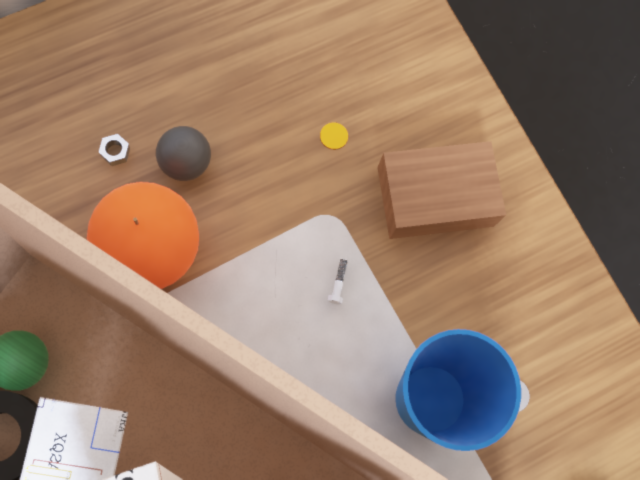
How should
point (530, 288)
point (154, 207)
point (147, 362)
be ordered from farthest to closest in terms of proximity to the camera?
point (530, 288)
point (147, 362)
point (154, 207)

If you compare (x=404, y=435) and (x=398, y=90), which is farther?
(x=398, y=90)

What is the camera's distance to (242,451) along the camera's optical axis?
575 mm

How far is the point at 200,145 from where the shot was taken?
1.952ft

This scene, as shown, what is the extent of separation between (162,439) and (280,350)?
10.1 centimetres

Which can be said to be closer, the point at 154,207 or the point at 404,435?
the point at 154,207

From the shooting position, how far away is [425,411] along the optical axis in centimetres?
59.0

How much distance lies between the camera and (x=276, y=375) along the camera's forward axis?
37.4 centimetres

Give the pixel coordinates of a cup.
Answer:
[459,390]

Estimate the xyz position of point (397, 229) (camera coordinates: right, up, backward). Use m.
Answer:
(0.055, 0.008, -0.600)

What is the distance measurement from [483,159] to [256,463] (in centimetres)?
27.0

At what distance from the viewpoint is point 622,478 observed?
1.950 feet

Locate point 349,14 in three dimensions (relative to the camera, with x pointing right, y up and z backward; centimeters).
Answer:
(2.4, 18.0, -67.0)

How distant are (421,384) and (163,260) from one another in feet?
0.661

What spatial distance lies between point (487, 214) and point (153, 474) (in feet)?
1.059

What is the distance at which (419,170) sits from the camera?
1.993 feet

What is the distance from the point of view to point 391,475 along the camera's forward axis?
16.70 inches

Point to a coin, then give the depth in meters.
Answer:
[334,136], 0.640 meters

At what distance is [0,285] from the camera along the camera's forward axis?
1.904ft
